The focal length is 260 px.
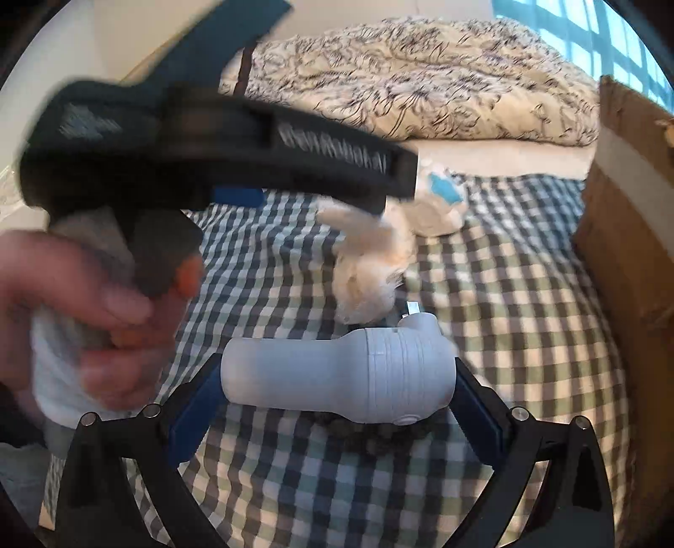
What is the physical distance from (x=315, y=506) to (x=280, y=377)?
0.08m

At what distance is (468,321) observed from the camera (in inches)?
5.59

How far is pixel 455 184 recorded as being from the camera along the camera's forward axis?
171 millimetres

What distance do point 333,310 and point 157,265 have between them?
0.394 feet

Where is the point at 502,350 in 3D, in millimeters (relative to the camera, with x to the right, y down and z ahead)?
(95, 38, 123)

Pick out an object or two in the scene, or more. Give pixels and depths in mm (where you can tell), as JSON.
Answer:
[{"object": "cream lace cloth", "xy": [370, 269]}, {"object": "checked cloth", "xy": [505, 338], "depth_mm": 126}]

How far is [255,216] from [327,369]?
231mm

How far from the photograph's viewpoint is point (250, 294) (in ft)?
0.67

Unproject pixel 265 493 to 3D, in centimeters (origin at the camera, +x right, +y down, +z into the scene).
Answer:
(-3.9, 11.4, 10.3)

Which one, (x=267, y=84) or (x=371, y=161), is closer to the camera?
(x=371, y=161)

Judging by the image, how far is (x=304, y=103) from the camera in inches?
13.47

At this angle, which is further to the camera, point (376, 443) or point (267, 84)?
point (267, 84)

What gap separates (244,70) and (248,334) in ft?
2.66

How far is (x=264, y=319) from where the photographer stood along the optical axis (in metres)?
0.18

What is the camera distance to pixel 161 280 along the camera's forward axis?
0.270 ft

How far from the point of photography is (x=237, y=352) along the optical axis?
10.1 cm

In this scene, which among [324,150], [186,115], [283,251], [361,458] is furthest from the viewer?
[283,251]

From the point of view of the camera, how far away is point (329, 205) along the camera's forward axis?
168 millimetres
